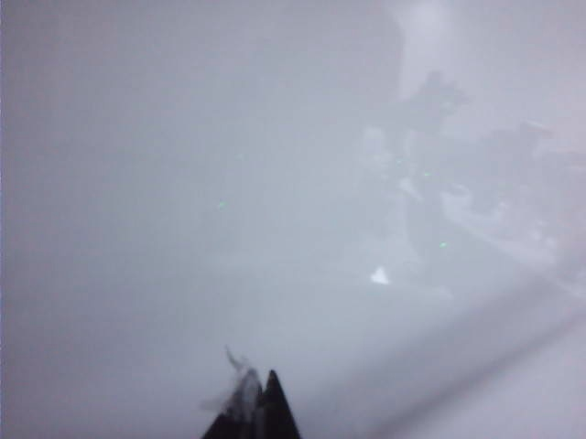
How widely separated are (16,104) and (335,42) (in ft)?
1.55

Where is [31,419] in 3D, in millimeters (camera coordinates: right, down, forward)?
(-347, 257, 534)

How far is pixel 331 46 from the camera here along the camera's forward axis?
662 mm

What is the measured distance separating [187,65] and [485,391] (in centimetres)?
65.0

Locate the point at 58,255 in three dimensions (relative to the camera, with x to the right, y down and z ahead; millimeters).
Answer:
(-325, 47, 560)

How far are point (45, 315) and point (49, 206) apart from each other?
0.16 meters

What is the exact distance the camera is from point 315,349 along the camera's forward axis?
600 mm

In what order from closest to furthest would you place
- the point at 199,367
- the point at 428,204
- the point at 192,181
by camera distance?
the point at 199,367, the point at 192,181, the point at 428,204

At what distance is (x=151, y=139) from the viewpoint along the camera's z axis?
62.3 centimetres

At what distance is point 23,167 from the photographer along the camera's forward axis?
1.927 ft

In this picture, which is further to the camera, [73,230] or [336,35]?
[336,35]

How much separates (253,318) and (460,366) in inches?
12.45

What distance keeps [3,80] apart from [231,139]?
31.7 centimetres

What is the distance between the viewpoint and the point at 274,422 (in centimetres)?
8.1

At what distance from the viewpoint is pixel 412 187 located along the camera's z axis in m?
0.72

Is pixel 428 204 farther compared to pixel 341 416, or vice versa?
pixel 428 204

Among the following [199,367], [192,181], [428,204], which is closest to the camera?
[199,367]

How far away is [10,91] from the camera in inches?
22.60

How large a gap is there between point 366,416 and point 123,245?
1.405 feet

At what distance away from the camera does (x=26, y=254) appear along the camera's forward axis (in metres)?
0.55

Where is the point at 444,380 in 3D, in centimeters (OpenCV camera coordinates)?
(21.1, 23.5, 61.2)

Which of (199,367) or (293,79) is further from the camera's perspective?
(293,79)

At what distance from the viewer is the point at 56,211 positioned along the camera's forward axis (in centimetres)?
60.5
